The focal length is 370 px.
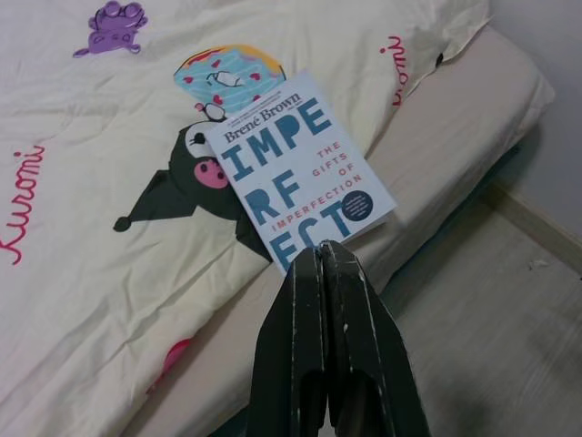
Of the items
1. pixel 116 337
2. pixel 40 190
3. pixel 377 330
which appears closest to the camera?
pixel 377 330

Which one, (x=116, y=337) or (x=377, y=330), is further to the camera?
(x=116, y=337)

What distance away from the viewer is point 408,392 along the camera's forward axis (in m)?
0.06

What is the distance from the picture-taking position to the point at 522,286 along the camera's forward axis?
0.83m

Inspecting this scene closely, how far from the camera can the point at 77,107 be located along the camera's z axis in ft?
1.49

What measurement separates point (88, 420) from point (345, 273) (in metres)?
0.34

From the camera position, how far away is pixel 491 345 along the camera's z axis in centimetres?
77.3

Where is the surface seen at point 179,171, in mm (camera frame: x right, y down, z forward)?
(-129, -54, 417)

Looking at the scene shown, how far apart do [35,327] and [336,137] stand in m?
0.35

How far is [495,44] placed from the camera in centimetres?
59.0

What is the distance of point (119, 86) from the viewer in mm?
471

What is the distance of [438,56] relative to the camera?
0.55 metres

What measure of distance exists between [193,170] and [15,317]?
0.22m

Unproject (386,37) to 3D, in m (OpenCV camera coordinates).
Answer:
(0.123, -0.245, 0.502)

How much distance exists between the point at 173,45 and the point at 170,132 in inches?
5.84

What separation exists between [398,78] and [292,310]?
1.611 ft

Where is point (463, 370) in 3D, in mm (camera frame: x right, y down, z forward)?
(337, 300, 751)

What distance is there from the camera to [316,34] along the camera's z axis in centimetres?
50.8

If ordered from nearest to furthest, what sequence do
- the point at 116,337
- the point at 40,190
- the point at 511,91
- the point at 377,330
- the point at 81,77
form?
the point at 377,330
the point at 116,337
the point at 40,190
the point at 81,77
the point at 511,91

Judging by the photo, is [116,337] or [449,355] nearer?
[116,337]

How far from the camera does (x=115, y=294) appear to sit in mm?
352

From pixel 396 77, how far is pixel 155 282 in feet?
1.28

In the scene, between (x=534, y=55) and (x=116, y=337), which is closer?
(x=116, y=337)
